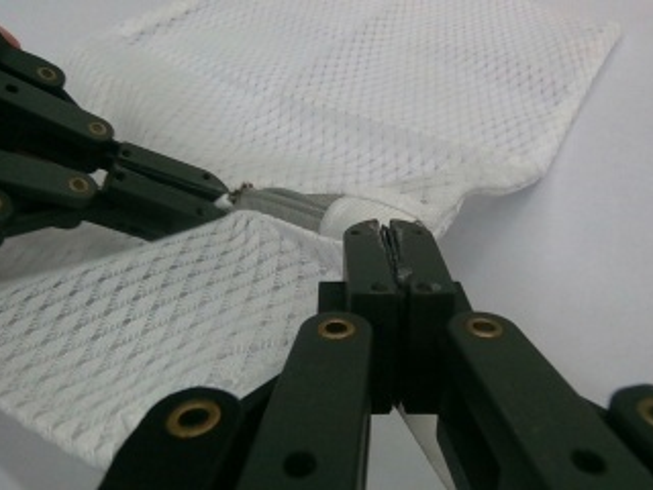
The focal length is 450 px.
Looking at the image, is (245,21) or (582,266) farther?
(245,21)

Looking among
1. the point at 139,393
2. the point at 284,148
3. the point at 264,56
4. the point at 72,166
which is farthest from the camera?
the point at 264,56

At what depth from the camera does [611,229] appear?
18.0 cm

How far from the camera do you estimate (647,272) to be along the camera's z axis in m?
0.17

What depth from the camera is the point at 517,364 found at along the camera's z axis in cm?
6.2

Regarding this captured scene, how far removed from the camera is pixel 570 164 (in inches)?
8.11

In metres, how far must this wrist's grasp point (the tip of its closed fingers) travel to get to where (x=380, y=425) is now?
0.06

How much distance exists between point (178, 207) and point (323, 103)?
0.411 feet

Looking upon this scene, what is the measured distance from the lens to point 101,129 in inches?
6.11

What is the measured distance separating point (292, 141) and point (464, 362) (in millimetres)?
187

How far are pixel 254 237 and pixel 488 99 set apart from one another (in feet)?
0.52

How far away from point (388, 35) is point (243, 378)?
252 millimetres

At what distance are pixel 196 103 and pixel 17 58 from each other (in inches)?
4.46

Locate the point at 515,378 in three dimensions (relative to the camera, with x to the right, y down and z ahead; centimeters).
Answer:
(2.6, 1.8, 5.9)

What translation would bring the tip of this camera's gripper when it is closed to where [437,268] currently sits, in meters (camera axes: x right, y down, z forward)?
(0.005, -0.002, -0.026)

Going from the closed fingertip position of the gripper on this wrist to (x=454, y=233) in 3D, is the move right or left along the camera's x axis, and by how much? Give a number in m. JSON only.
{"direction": "right", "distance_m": 0.038}

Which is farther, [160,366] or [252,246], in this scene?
[252,246]

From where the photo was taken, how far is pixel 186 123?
247mm

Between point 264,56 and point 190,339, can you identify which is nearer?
point 190,339

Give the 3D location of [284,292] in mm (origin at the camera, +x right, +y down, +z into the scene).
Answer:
(-13, 15, 144)

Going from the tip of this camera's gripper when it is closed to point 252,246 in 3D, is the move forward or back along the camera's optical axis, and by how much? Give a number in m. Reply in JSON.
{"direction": "forward", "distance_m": 0.050}

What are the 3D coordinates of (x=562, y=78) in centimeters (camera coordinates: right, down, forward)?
(13.7, -9.7, 24.7)

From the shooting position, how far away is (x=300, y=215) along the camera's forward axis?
0.16 meters

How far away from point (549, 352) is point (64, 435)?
0.15m

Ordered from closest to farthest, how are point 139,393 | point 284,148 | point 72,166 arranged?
1. point 139,393
2. point 72,166
3. point 284,148

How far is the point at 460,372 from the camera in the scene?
66 millimetres

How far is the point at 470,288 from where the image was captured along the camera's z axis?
0.17 metres
